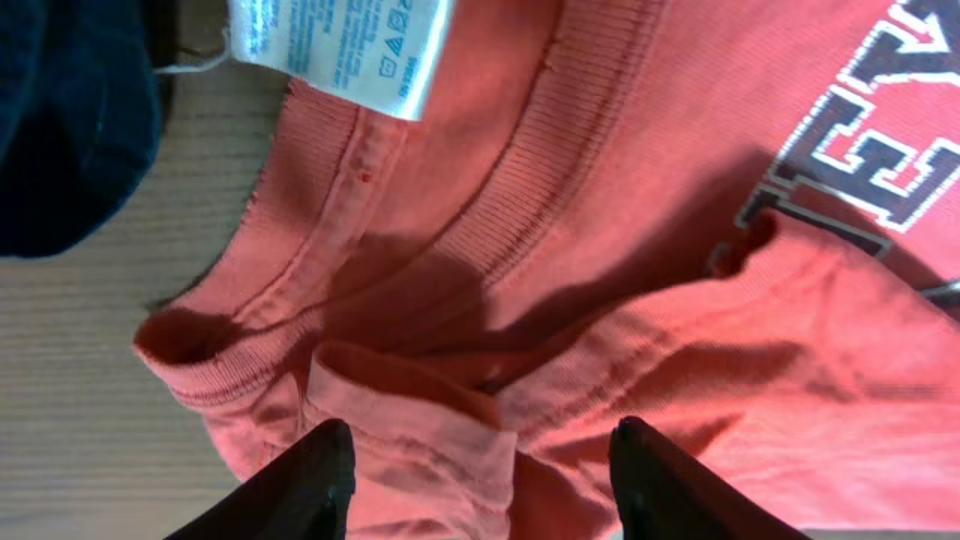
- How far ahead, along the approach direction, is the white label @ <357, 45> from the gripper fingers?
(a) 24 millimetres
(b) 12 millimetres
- a
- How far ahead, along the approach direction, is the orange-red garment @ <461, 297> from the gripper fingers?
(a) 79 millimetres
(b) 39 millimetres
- b
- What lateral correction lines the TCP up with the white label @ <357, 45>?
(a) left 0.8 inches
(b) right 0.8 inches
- a
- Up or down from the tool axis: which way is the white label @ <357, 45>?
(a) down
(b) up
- b
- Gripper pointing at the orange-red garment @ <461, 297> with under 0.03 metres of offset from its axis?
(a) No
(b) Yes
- b
